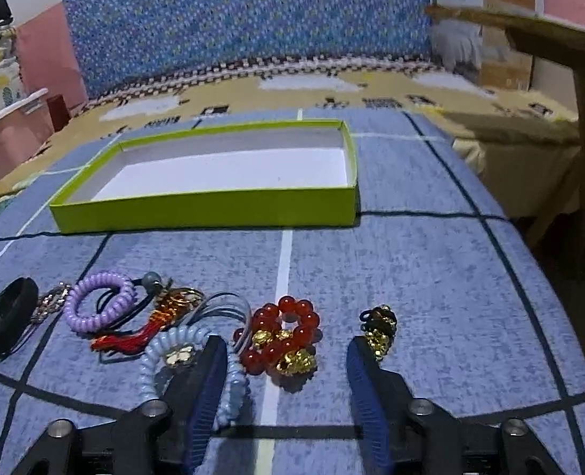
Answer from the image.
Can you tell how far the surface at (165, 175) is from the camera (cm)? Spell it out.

thirty-three centimetres

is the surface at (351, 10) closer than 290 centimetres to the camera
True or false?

true

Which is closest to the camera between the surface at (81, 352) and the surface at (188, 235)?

the surface at (81, 352)

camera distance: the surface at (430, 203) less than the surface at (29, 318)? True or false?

false

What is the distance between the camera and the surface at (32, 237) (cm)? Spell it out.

twenty-seven centimetres

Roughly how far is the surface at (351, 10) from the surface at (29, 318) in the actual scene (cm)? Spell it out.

one hundred fifty-four centimetres

